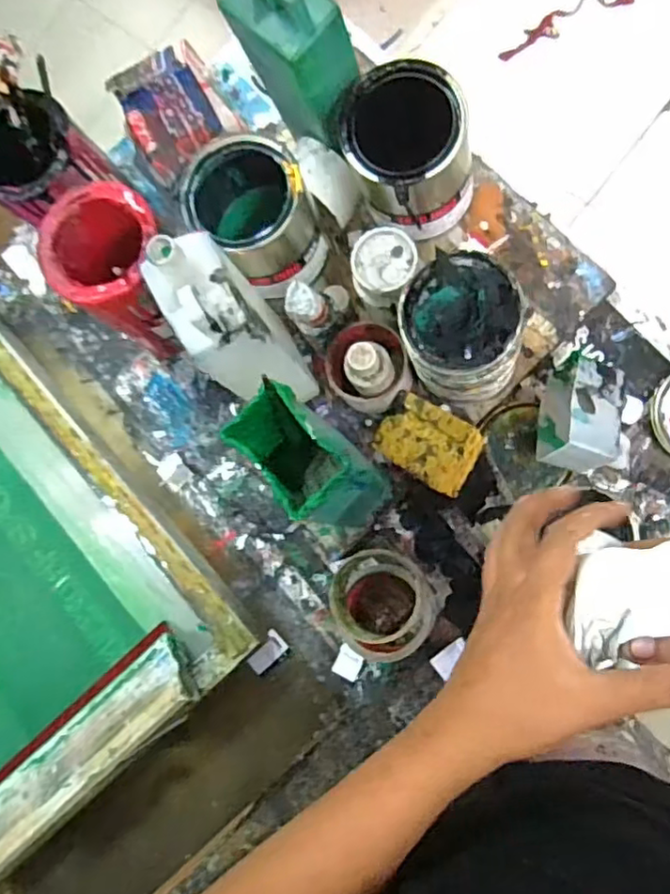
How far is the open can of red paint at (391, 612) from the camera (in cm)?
60.3
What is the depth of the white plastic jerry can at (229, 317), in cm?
56.2
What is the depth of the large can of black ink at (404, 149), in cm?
55.7
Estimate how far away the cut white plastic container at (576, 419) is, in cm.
59.7
